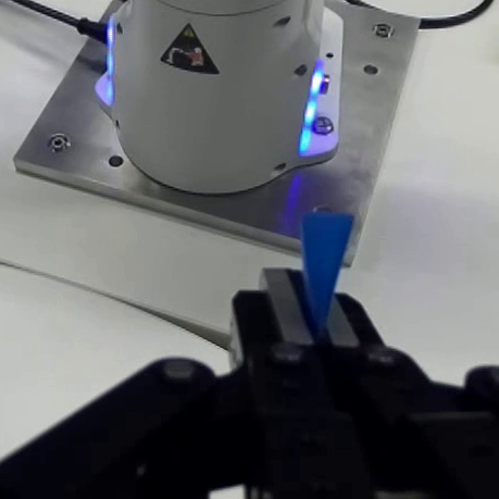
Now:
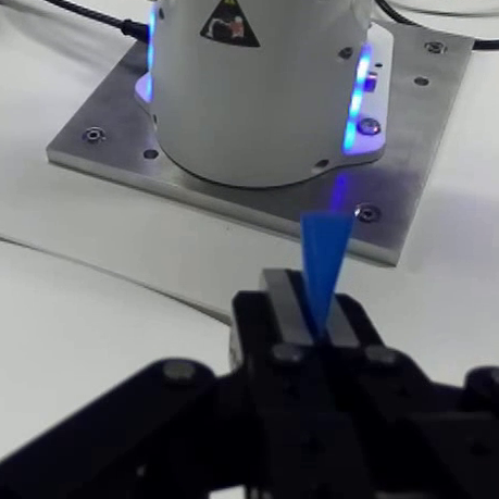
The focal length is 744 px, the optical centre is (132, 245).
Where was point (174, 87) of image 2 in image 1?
[136, 103]
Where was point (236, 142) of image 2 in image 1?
[198, 156]
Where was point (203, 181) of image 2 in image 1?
[169, 188]
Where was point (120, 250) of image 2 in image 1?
[93, 263]
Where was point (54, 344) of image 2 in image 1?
[40, 365]
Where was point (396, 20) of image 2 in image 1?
out of view
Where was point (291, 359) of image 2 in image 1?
on the gripper
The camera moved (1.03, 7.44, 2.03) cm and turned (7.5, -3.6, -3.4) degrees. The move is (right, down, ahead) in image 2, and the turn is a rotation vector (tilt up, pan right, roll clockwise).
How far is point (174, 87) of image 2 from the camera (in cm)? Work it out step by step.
In image 1: (136, 103)
Lens distortion: small
Corrected for the turn = (136, 103) rotated by (-7.5, 3.6, 3.4) degrees = (188, 204)
Shift in y = 204 − 87 = 117 px
Pixels from centre = 204 − 245 = -41 px
Depth = (focal length × move down − pixels from centre × move ahead) / shift = (744 × 7.44 − (-41) × 2.03) / 117 = (5535.36 − (-83.23)) / 117 = 5618.59 / 117 = 48.0 cm
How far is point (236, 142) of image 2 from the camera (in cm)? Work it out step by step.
In image 1: (198, 156)
Lens distortion: small
Corrected for the turn = (198, 156) rotated by (-7.5, 3.6, 3.4) degrees = (247, 259)
Shift in y = 259 − 142 = 117 px
Pixels from centre = 259 − 245 = 14 px
Depth = (focal length × move down − pixels from centre × move ahead) / shift = (744 × 7.44 − 14 × 2.03) / 117 = (5535.36 − 28.42) / 117 = 5506.94 / 117 = 47.1 cm
